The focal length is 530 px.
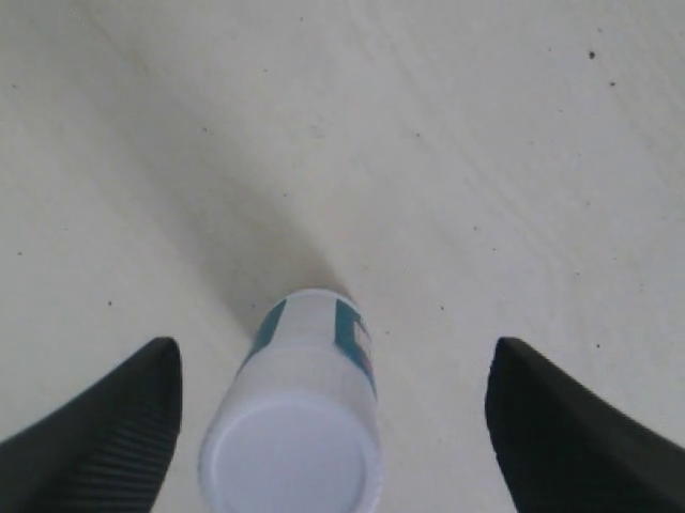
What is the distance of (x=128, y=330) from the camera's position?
6.90 inches

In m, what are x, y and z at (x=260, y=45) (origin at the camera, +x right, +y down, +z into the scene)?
(-0.025, -0.058, 0.162)

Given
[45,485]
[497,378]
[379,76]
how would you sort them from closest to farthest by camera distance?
[45,485] → [497,378] → [379,76]

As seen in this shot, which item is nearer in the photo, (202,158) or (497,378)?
(497,378)

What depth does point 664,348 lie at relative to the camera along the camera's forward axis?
6.83 inches

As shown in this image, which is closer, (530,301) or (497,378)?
(497,378)

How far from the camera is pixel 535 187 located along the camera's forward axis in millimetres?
167

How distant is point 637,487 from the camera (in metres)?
0.065

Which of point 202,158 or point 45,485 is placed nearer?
point 45,485

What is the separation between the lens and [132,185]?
0.168 m

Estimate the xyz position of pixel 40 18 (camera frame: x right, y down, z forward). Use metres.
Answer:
(-0.091, -0.066, 0.162)

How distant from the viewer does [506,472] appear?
0.308 ft

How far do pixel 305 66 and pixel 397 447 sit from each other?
0.129 metres

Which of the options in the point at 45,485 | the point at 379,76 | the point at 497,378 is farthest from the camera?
the point at 379,76

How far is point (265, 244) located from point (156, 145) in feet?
0.151

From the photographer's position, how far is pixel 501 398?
0.316 ft

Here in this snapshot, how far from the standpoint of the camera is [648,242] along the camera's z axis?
0.553ft

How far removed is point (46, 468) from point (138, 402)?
20mm

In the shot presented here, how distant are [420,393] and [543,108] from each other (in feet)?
0.327

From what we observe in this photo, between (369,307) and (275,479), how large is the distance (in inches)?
3.07

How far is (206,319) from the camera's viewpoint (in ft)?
0.572

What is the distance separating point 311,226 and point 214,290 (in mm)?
38

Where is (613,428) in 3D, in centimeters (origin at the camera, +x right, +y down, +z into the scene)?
(4.3, 3.0, 8.4)
